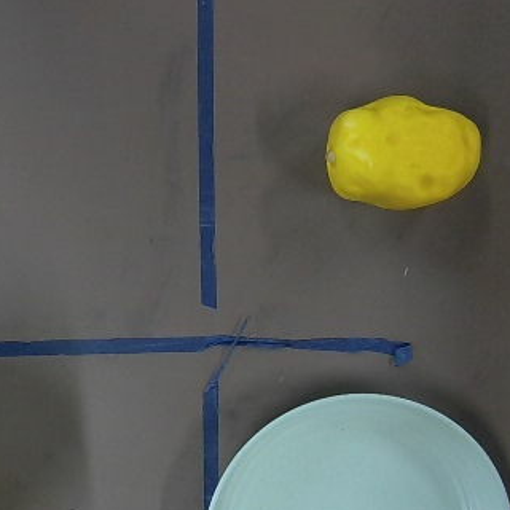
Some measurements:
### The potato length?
My estimate is 92 mm.

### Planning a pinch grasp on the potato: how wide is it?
Close to 65 mm.

